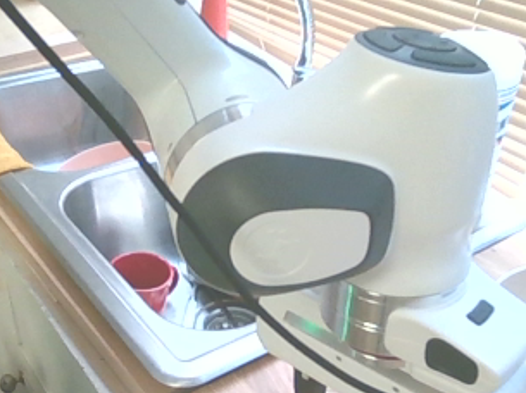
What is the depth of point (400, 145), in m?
0.330
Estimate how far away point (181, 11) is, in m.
0.391
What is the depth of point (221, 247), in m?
0.332
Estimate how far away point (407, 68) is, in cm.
31.7
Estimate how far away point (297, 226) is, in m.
0.328
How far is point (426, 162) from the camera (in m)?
0.334
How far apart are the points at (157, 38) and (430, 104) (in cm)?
16.0
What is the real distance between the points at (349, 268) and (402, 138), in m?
0.068
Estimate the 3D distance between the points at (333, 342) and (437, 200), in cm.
15.4
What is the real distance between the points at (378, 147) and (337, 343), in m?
0.178
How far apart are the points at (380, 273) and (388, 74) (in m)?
0.110
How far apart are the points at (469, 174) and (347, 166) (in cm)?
6.7
